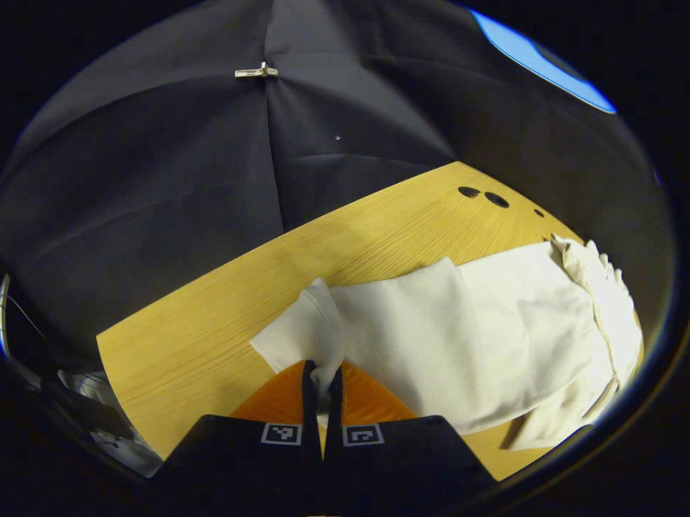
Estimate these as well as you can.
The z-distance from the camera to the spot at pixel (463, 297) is 19.5 cm.
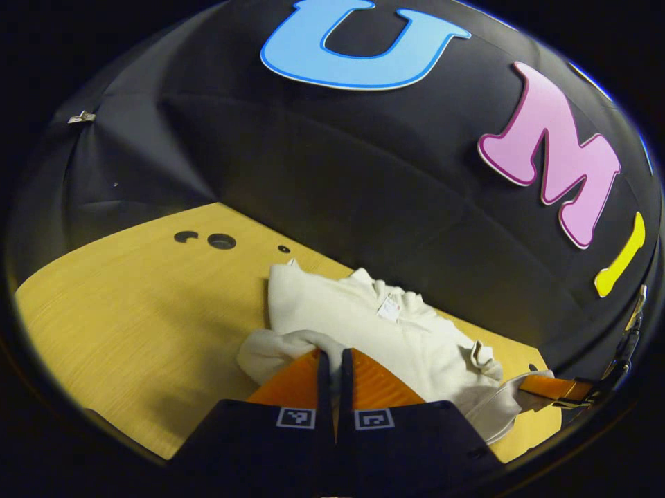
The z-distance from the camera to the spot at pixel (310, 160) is 33.2 cm.
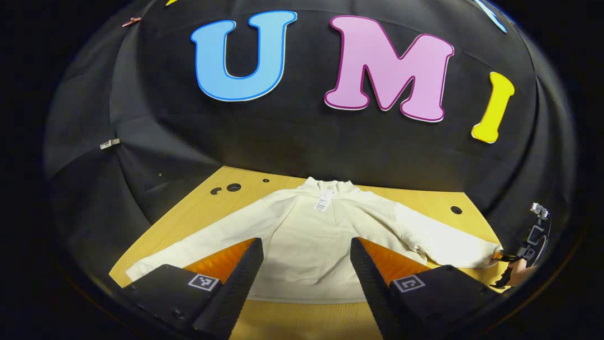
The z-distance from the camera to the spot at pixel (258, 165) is 67.4 cm.
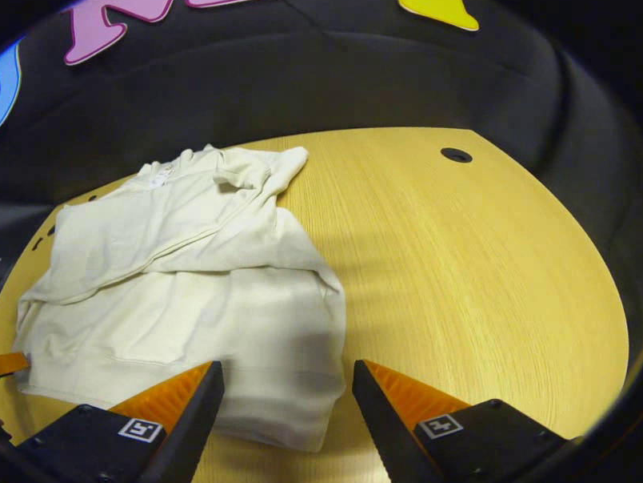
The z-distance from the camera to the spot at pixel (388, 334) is 18.9 cm.
